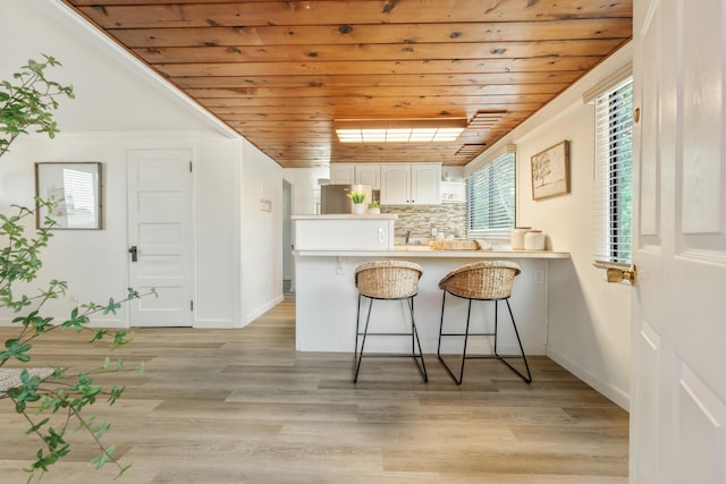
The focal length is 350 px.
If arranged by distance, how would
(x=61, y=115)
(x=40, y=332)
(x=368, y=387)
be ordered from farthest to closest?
(x=61, y=115)
(x=368, y=387)
(x=40, y=332)

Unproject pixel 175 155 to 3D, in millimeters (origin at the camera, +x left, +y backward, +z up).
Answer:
(2122, -3994, 974)

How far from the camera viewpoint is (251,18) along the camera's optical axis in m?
1.83

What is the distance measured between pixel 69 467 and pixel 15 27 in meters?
2.70

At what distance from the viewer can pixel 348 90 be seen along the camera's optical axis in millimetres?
2676

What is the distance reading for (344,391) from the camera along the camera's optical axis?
239 centimetres

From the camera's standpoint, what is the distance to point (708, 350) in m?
0.54

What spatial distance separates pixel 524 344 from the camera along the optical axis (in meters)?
3.17

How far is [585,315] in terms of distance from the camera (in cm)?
262

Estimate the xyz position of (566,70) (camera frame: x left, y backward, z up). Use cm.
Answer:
(-138, -240, 116)

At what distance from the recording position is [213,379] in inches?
103

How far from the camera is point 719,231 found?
52cm

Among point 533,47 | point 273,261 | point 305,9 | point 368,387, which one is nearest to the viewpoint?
point 305,9

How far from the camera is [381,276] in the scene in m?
2.56

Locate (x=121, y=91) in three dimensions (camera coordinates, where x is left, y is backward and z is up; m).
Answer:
(2.11, -3.09, 1.32)

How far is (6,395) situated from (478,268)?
2.37 meters

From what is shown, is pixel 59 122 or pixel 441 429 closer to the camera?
pixel 441 429

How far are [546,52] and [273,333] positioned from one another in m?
3.41

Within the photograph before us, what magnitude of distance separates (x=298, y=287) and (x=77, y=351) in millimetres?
2084

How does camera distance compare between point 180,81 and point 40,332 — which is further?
point 180,81

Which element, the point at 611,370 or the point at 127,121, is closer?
the point at 611,370

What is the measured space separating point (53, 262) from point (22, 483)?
3.37 m

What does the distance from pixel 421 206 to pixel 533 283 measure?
264 cm
